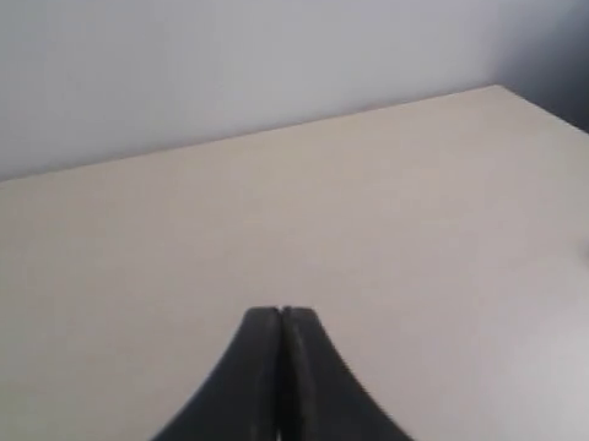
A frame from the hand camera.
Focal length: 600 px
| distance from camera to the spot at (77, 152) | 687 millimeters |
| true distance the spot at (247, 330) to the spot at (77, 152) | 637 millimeters |
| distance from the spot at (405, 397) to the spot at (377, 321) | 80 millimeters |
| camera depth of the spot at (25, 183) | 649 millimeters |
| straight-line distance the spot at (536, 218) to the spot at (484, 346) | 241 millimeters |
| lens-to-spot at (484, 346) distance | 560 millimeters |
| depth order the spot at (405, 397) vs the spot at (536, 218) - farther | the spot at (536, 218) |
